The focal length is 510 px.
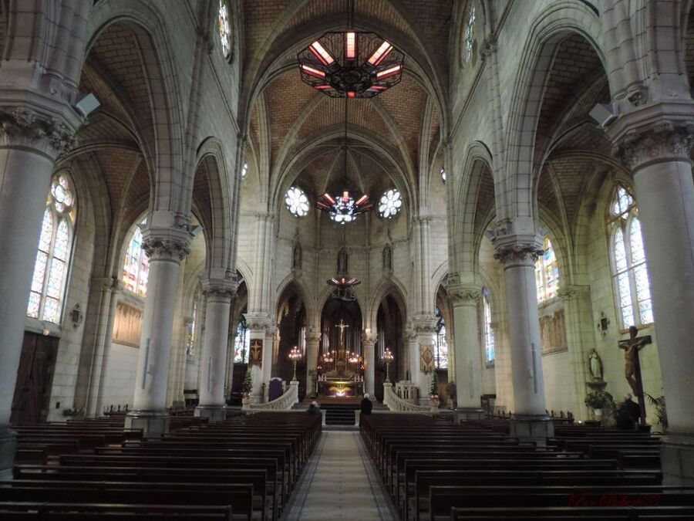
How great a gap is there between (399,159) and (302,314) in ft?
55.4

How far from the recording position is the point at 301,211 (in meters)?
35.7

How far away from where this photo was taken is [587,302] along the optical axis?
21281mm

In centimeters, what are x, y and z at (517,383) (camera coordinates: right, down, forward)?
(411, 297, 1228)

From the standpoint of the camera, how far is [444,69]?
2156 centimetres

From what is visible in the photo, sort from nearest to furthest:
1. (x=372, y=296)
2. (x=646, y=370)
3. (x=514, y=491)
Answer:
1. (x=514, y=491)
2. (x=646, y=370)
3. (x=372, y=296)

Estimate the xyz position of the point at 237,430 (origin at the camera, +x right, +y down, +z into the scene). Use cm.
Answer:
(-223, 347, 1038)

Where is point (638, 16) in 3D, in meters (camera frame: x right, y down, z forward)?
(4.33, -3.63, 7.56)

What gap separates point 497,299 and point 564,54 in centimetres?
1796

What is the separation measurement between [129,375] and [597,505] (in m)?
22.4

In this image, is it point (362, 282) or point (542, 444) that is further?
point (362, 282)

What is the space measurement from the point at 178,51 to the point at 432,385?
2190 cm

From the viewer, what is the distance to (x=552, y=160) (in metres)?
18.9

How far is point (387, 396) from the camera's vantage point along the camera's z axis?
27.8 metres

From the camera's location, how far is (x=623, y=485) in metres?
5.07

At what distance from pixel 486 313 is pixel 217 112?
838 inches

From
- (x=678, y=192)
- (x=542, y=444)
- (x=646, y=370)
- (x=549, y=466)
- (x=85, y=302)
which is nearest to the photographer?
(x=549, y=466)

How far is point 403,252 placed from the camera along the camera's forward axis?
111 ft

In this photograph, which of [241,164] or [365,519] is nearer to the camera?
[365,519]

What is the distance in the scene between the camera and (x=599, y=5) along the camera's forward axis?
27.4 feet

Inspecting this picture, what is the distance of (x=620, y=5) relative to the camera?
786 centimetres

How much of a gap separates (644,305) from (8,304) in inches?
727

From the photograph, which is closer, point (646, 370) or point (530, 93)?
point (530, 93)
